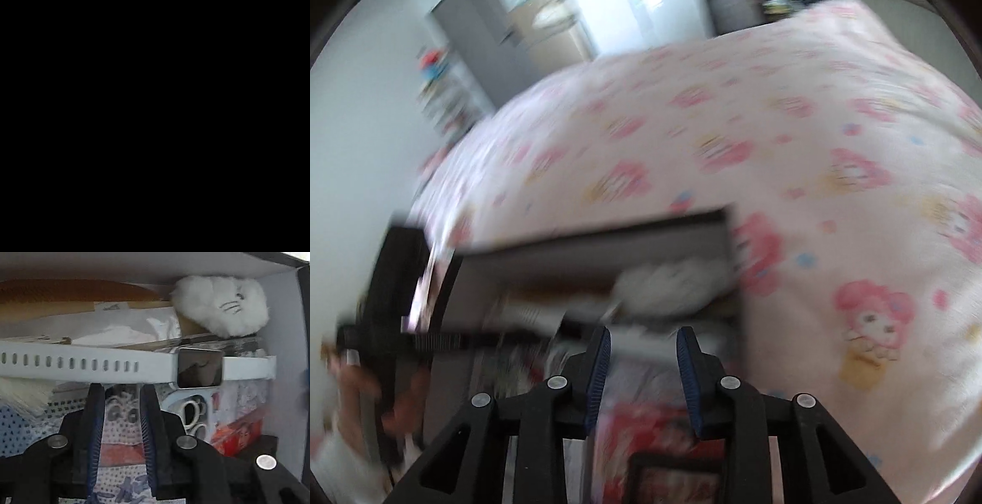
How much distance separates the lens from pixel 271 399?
0.853 feet

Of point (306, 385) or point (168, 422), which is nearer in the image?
point (168, 422)

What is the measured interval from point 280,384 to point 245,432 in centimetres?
6.1

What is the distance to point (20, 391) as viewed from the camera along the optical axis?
0.106m

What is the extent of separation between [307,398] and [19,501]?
252mm

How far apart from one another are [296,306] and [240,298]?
0.239 feet

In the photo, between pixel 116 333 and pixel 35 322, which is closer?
pixel 35 322

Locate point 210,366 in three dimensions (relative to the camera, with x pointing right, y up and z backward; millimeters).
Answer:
(34, 6, -158)

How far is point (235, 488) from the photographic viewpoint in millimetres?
72

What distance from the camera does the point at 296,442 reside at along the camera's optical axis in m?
0.243

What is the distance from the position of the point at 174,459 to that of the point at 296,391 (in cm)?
20.7

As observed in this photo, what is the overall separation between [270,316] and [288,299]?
0.090ft

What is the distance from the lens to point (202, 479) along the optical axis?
6.9 cm

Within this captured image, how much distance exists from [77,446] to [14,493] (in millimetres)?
27

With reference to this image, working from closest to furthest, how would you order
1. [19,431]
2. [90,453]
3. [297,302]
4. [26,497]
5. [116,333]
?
[26,497], [90,453], [19,431], [116,333], [297,302]

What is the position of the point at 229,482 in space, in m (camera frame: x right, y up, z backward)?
(0.022, -0.031, -0.072)

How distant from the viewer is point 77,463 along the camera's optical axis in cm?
7.4

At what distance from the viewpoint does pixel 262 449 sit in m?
0.247

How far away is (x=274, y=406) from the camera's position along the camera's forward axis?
0.851ft

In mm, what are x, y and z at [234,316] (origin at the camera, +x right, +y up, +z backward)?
(63, 46, -195)

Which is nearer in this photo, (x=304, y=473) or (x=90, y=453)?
(x=90, y=453)

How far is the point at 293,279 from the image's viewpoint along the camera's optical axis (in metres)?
0.215

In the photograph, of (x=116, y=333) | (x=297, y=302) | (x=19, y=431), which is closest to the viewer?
(x=19, y=431)
